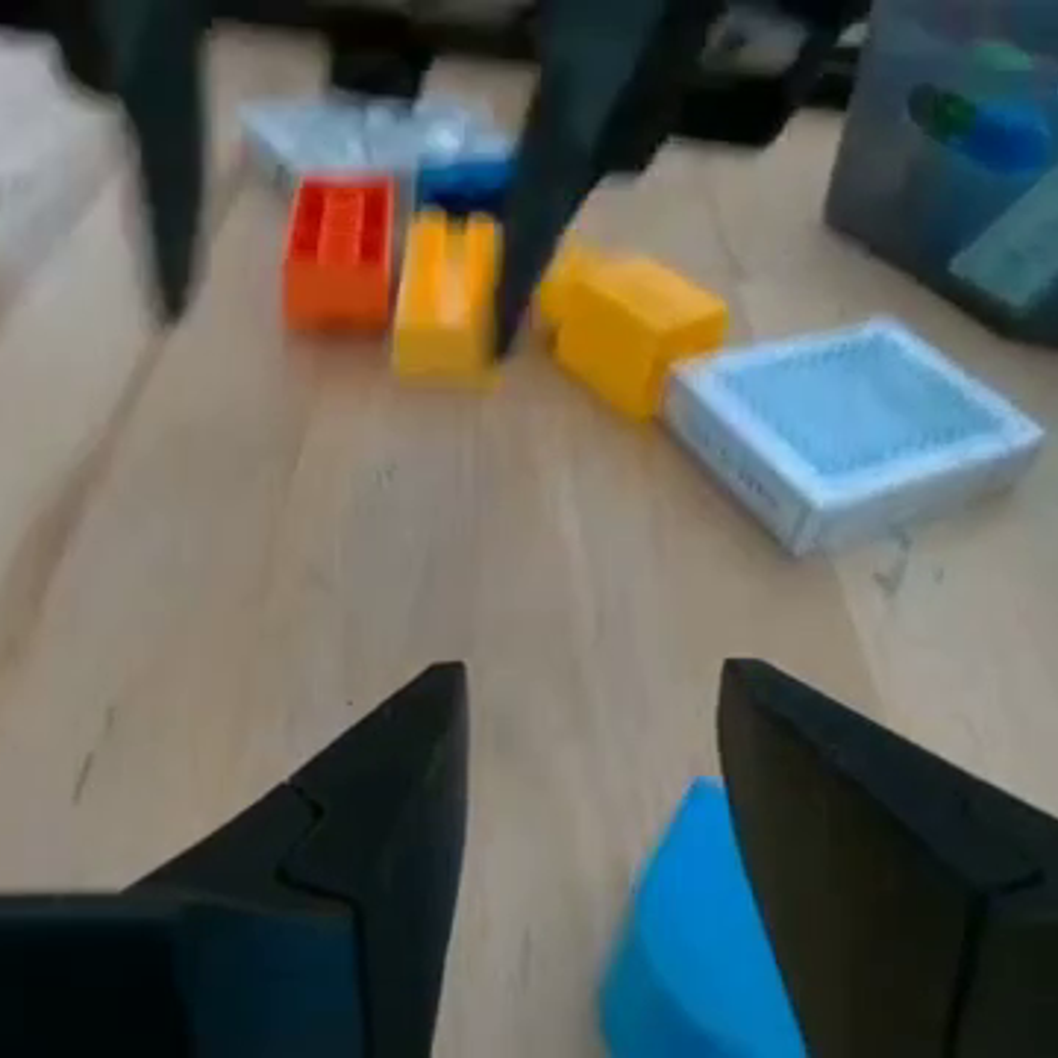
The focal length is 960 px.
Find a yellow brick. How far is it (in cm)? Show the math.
Pixel: (648, 321)
Opposite edges: (589, 384), (678, 275)
Size in the image = sqrt((678 - 589)^2 + (384 - 275)^2) = 141 px
Actual size: about 4.2 cm
Depth = focal length * actual size / size in the image = 960 * 4.2 / 141 = 28.6 cm
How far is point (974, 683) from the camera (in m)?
0.223
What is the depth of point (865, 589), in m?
0.242
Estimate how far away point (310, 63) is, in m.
0.470
